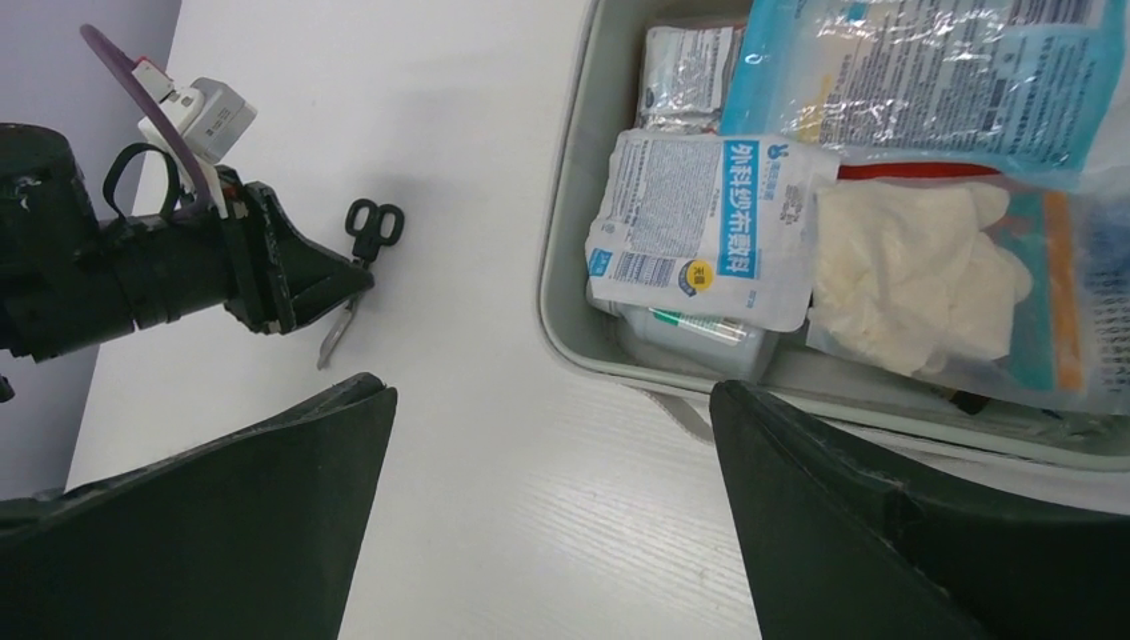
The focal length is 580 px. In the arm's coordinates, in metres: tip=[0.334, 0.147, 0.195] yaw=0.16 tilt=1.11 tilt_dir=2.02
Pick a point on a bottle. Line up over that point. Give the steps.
Bottle: pixel (728, 346)
Where the gripper would land: (681, 396)
Offset right in the picture ≈ 0.012 m
Offset up in the picture ≈ 0.023 m
Picture right, in the arm's axes = (cos(yaw), sin(yaw)) = (cos(0.16), sin(0.16)) = (0.987, 0.159)
Picture up, in the arm's axes = (-sin(yaw), cos(yaw)) = (-0.159, 0.987)
Move = offset right × picture right + offset up × picture up = 0.012 × (0.987, 0.159) + 0.023 × (-0.159, 0.987) = (0.008, 0.025) m
Target = tip + move = (0.334, 0.147) + (0.008, 0.025) = (0.342, 0.172) m
Distance to move = √(0.008² + 0.025²) = 0.026 m
Lined up before moving (within 0.02 m)? 0.026 ≥ 0.02, so no
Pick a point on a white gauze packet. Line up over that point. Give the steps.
White gauze packet: pixel (700, 247)
Where the gripper would land: (681, 396)
Offset right in the picture ≈ 0.002 m
Offset up in the picture ≈ 0.071 m
Picture right, in the arm's axes = (cos(yaw), sin(yaw)) = (cos(0.16), sin(0.16)) = (0.987, 0.159)
Picture up, in the arm's axes = (-sin(yaw), cos(yaw)) = (-0.159, 0.987)
Move = offset right × picture right + offset up × picture up = 0.002 × (0.987, 0.159) + 0.071 × (-0.159, 0.987) = (-0.009, 0.070) m
Target = tip + move = (0.334, 0.147) + (-0.009, 0.070) = (0.325, 0.217) m
Distance to move = √((-0.009)² + 0.070²) = 0.071 m
Lined up before moving (within 0.02 m)? 0.071 ≥ 0.02, so no
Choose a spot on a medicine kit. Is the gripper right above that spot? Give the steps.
Medicine kit: pixel (1033, 166)
Where the gripper would land: (681, 396)
Offset right in the picture ≈ 0.134 m
Offset up in the picture ≈ 0.091 m
Picture right, in the arm's axes = (cos(yaw), sin(yaw)) = (cos(0.16), sin(0.16)) = (0.987, 0.159)
Picture up, in the arm's axes = (-sin(yaw), cos(yaw)) = (-0.159, 0.987)
Move = offset right × picture right + offset up × picture up = 0.134 × (0.987, 0.159) + 0.091 × (-0.159, 0.987) = (0.118, 0.111) m
Target = tip + move = (0.334, 0.147) + (0.118, 0.111) = (0.452, 0.258) m
Distance to move = √(0.118² + 0.111²) = 0.162 m
Lined up (within 0.02 m)? 0.162 ≥ 0.02, so no
